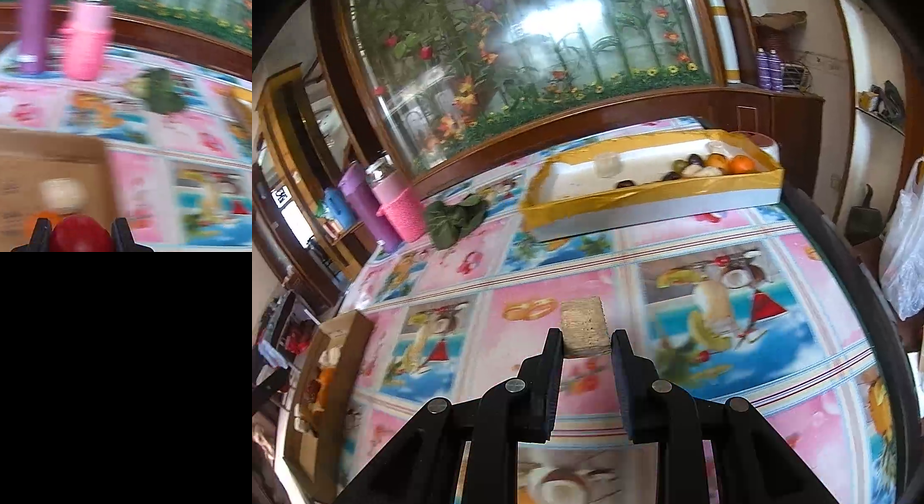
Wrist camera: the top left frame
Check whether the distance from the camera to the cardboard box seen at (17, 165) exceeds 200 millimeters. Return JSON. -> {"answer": true}
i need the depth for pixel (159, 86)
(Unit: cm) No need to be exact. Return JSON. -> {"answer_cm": 43}
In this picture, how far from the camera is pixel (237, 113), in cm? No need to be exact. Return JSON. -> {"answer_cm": 49}
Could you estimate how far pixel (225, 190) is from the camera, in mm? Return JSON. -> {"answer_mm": 318}
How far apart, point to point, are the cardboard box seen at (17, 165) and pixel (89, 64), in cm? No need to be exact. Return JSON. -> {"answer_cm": 25}
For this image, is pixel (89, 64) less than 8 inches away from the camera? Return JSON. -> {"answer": false}
